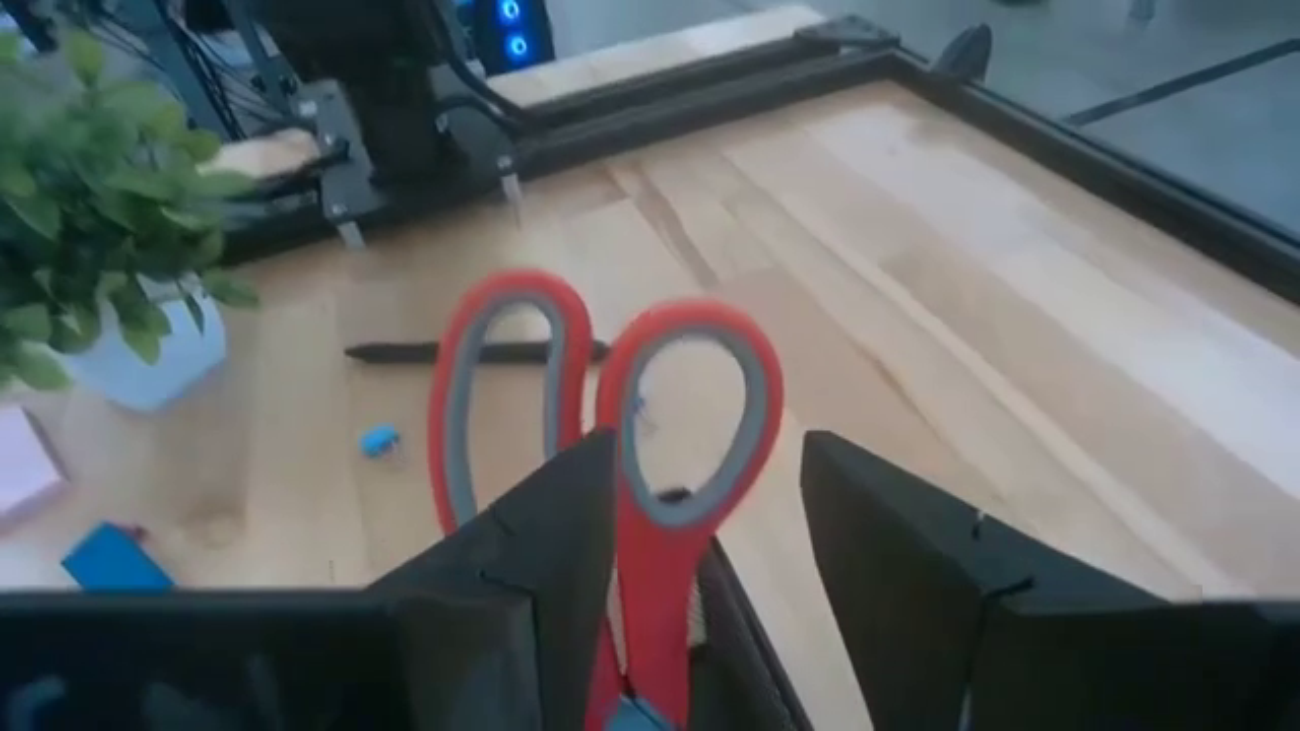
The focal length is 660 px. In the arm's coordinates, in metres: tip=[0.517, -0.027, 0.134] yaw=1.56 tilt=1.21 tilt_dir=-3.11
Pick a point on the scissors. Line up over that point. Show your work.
Scissors: pixel (665, 528)
Spot straight below the gripper: below the image
Gap right in the image ≈ -0.010 m
Gap up in the image ≈ 0.009 m
Image right, in the arm's axes = (cos(yaw), sin(yaw)) = (cos(1.56), sin(1.56)) = (0.011, 1.000)
Image up, in the arm's axes = (-sin(yaw), cos(yaw)) = (-1.000, 0.011)
Move = gap right × image right + gap up × image up = -0.010 × (0.011, 1.000) + 0.009 × (-1.000, 0.011) = (-0.009, -0.010) m
New position = tip + move = (0.517, -0.027) + (-0.009, -0.010) = (0.508, -0.037) m
Length of the move = √((-0.009)² + (-0.010)²) = 0.013 m
Lined up already (within 0.02 m)? 0.013 < 0.02, so yes
